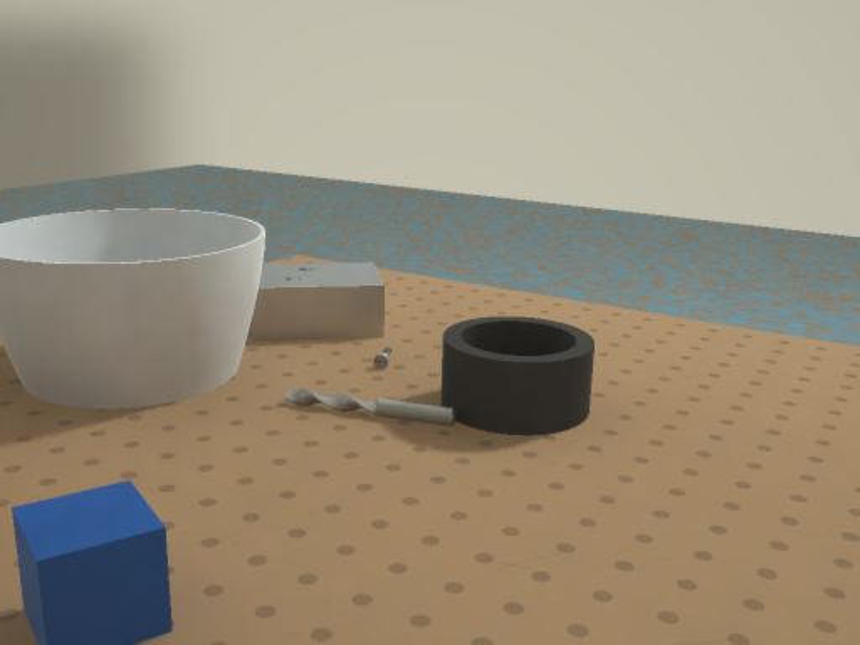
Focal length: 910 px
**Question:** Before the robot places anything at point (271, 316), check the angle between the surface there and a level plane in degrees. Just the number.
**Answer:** 90

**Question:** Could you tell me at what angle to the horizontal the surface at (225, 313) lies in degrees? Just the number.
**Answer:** 78

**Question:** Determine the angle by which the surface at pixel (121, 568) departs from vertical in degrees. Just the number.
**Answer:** 0

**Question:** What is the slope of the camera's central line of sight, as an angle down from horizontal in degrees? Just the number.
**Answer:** 17

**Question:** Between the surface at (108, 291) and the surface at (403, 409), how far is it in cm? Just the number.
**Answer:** 19.4

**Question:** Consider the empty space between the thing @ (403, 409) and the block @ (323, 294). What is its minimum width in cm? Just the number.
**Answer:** 13.2

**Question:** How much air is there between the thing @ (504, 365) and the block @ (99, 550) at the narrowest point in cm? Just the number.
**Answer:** 23.5

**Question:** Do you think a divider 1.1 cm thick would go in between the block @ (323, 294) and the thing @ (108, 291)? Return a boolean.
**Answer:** True

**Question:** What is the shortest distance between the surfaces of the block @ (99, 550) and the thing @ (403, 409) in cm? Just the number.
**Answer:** 20.6

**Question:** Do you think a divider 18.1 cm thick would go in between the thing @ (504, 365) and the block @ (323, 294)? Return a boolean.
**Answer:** False

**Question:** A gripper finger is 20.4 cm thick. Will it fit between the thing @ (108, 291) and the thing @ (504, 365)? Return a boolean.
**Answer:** False

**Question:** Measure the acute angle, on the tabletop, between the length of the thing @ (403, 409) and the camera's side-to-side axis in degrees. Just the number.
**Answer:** 16

